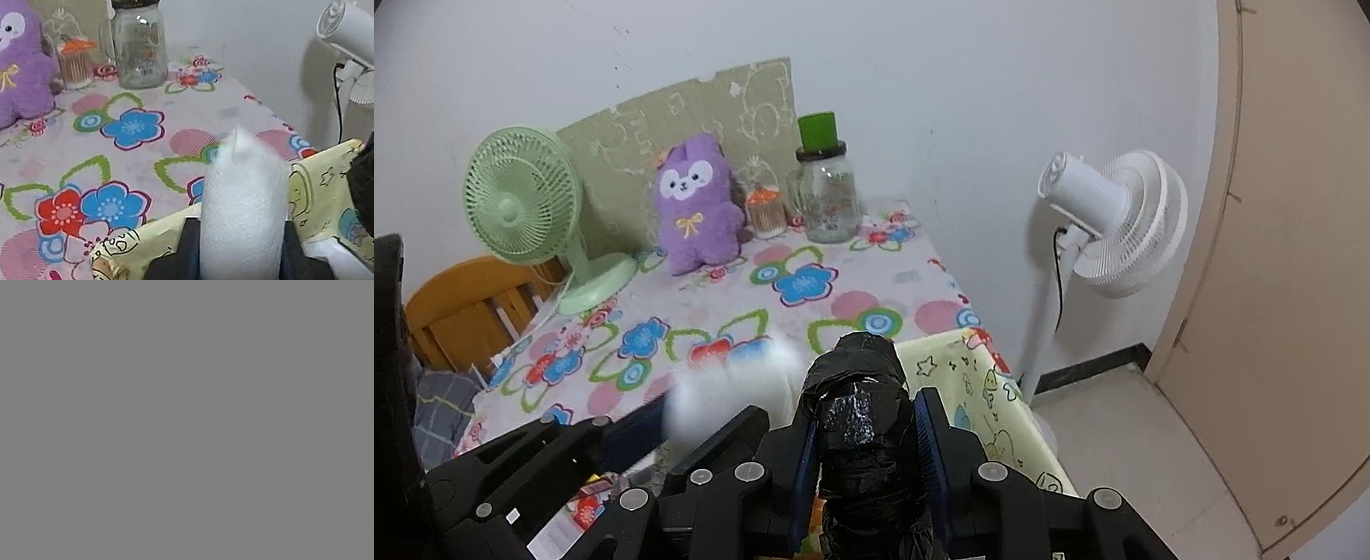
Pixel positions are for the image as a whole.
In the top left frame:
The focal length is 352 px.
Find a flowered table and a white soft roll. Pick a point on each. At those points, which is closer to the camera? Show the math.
Flowered table: pixel (2, 197), depth ~ 32.2 cm
White soft roll: pixel (240, 252), depth ~ 8.7 cm
Compare the depths: 8.7 < 32.2
Closer to the camera: white soft roll
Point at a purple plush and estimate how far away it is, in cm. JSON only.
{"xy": [8, 60], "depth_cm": 41.1}
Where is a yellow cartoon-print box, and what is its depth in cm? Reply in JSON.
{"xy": [323, 189], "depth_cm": 24.1}
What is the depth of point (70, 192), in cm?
33.5
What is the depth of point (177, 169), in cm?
36.7
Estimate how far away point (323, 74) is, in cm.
88.6
